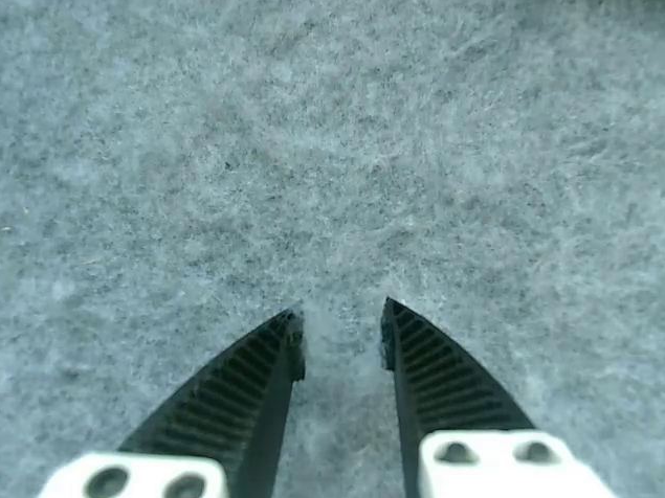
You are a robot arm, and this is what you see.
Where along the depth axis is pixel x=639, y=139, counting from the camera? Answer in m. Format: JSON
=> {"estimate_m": 0.129}
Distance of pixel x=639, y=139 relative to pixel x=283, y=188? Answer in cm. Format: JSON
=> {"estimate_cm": 9.8}
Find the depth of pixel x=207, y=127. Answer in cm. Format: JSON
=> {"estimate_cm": 13.6}
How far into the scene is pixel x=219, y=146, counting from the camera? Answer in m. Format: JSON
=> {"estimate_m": 0.135}
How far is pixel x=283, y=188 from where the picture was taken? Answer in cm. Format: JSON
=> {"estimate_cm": 13.3}
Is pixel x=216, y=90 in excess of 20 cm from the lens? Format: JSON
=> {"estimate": false}
